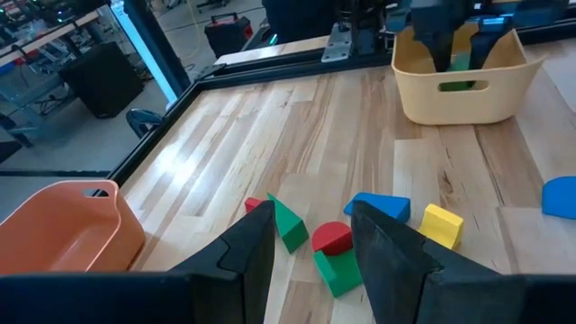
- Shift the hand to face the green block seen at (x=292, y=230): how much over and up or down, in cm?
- Left: 0.8 cm, down: 9.6 cm
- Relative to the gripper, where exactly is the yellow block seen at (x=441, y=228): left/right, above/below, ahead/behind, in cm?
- Right: 11.1 cm, down: 7.2 cm, forward: 10.6 cm
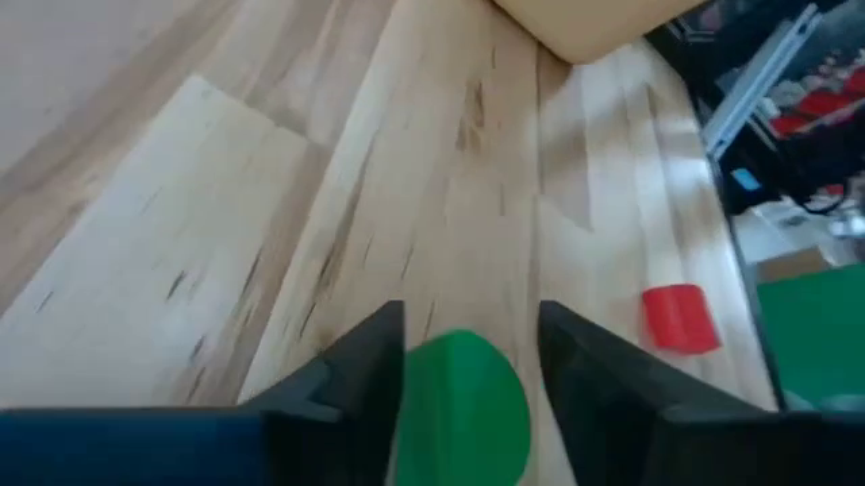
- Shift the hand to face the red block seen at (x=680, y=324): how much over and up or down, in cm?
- Right: 10.7 cm, down: 5.1 cm
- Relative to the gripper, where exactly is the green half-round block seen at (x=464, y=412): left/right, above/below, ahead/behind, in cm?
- Left: 0.4 cm, down: 1.1 cm, back: 2.0 cm
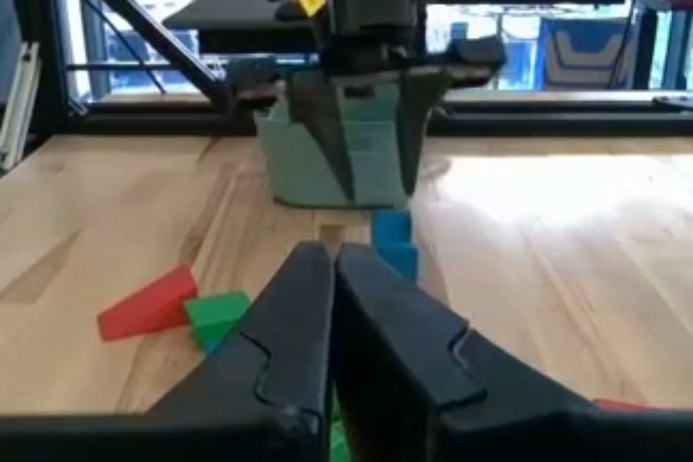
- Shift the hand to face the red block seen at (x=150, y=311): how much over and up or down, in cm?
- Left: 8.4 cm, down: 18.5 cm
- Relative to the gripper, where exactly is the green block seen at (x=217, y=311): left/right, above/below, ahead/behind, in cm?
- Left: 4.2 cm, down: 17.5 cm, forward: 25.4 cm
